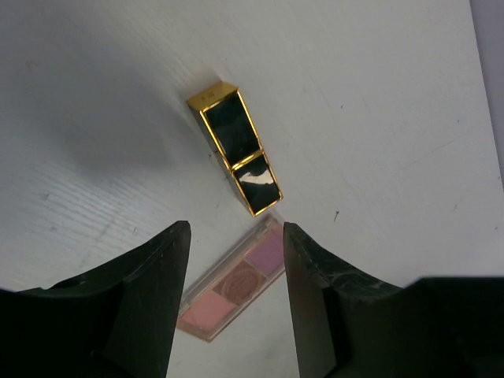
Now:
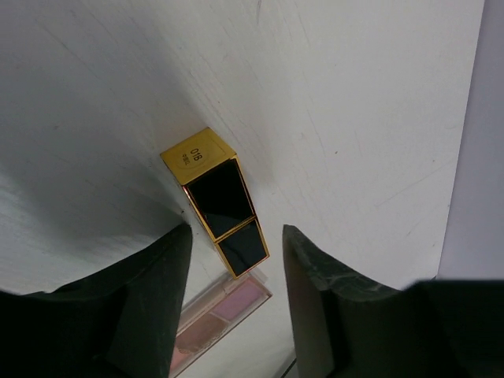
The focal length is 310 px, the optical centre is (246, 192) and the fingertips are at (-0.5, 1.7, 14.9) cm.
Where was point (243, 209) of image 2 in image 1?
[252, 141]
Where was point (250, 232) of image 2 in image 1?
[261, 167]
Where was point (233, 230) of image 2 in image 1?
[245, 161]
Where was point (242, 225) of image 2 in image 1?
[253, 157]
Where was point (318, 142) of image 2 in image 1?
[321, 96]
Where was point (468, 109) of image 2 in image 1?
[483, 64]
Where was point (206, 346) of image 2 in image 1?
[248, 299]
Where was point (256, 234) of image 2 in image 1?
[267, 170]
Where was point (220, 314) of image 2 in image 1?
[256, 265]
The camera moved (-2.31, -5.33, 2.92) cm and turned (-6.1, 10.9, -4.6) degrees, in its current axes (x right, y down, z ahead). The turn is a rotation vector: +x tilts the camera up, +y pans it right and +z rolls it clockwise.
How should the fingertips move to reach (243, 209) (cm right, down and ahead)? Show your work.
In image 1: (252, 141)
Lens distortion: small
Corrected for the turn = (252, 141) rotated by (6.1, -10.9, 4.6) degrees = (198, 104)
Disparity in y = 104 - 209 = -105 px
Pixels from centre = 104 - 192 = -88 px
Depth = (focal length * move down - pixels from centre * move ahead) / disparity = (310 * (-5.33) - (-88) * 2.92) / (-105) = (-1652.3 - (-256.96)) / (-105) = -1395.34 / (-105) = 13.3 cm
Right of the camera = (x - centre x) * depth / focal length = (243 - 246) * 13.3 / 310 = -0.1 cm
Down from the camera = (y - centre y) * depth / focal length = (209 - 192) * 13.3 / 310 = 0.7 cm
Offset = (right, down, depth) - fingertips = (-0.1, 0.7, 13.3) - (-0.5, 1.7, 14.9) = (0.4, -1.0, -1.6) cm
If I closed now, would that point be between the fingertips? no
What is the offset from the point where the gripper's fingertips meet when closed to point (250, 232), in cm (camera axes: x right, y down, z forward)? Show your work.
In image 1: (261, 167)
Lens distortion: small
Corrected for the turn = (261, 167) rotated by (6.1, -10.9, 4.6) degrees = (205, 132)
Disparity in y = 132 - 232 = -100 px
Pixels from centre = 132 - 192 = -60 px
Depth = (focal length * move down - pixels from centre * move ahead) / disparity = (310 * (-5.33) - (-60) * 2.92) / (-100) = (-1652.3 - (-175.2)) / (-100) = -1477.1 / (-100) = 14.8 cm
Right of the camera = (x - centre x) * depth / focal length = (250 - 246) * 14.8 / 310 = 0.2 cm
Down from the camera = (y - centre y) * depth / focal length = (232 - 192) * 14.8 / 310 = 1.9 cm
Offset = (right, down, depth) - fingertips = (0.2, 1.9, 14.8) - (-0.5, 1.7, 14.9) = (0.7, 0.2, -0.1) cm
If I closed now, would that point be between the fingertips? yes
